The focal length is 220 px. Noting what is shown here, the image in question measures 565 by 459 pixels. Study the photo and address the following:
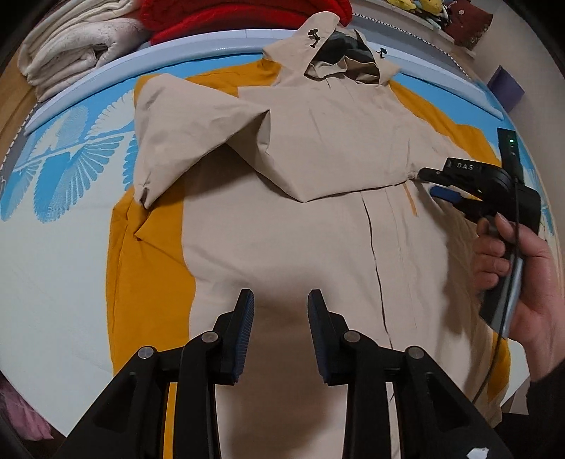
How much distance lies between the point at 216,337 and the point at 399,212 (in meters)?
0.25

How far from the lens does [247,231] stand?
22.0 cm

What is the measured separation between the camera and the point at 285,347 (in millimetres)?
188

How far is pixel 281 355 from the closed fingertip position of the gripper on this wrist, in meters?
0.09

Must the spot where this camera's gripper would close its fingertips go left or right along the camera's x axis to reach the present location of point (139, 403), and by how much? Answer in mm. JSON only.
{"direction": "left", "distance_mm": 43}

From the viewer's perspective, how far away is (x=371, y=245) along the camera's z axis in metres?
0.23

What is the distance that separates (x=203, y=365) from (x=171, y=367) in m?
0.02

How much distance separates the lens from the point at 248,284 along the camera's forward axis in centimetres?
20.4

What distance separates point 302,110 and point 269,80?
0.09 meters

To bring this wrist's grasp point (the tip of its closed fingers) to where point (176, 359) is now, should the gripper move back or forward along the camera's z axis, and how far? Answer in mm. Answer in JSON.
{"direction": "back", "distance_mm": 62}

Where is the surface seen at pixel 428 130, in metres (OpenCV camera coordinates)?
(0.277, -0.206, 0.303)

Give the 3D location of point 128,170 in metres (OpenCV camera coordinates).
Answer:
(-0.212, -0.098, 0.239)

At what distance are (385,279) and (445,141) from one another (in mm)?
322

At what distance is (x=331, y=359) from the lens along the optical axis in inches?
2.76

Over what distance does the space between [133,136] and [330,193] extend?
308mm

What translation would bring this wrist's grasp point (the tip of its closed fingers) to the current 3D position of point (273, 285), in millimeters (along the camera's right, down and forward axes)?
(-7, 8, 76)

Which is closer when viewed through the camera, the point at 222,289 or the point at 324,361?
the point at 324,361

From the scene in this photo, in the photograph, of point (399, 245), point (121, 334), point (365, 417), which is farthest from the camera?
point (399, 245)

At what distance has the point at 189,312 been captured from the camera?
19.2 cm

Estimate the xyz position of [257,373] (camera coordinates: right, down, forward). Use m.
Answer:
(-0.022, 0.126, 0.178)

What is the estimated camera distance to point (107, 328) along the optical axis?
180 mm

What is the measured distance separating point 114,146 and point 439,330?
1.738 feet

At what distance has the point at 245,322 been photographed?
95mm

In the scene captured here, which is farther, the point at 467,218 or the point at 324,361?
the point at 467,218

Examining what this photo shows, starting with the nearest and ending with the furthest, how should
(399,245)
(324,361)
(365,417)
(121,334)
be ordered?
(365,417)
(324,361)
(121,334)
(399,245)

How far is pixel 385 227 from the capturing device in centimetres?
23.4

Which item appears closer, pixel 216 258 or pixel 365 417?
pixel 365 417
